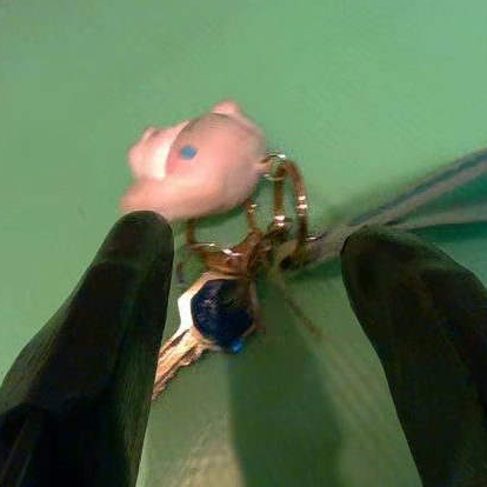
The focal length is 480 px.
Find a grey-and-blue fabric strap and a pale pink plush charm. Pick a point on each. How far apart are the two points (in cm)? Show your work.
Grey-and-blue fabric strap: pixel (414, 209), depth ~ 11.5 cm
Pale pink plush charm: pixel (200, 166), depth ~ 11.5 cm
Difference across the image ~ 5.2 cm
Depth difference = 11.5 - 11.5 = 0.0 cm
Straight-line distance = sqrt(difference across the image**2 + depth difference**2) = sqrt(5.2**2 + 0.0**2) = 5.2 cm
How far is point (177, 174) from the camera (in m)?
0.117
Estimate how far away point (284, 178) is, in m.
0.131
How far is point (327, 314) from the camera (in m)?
0.115
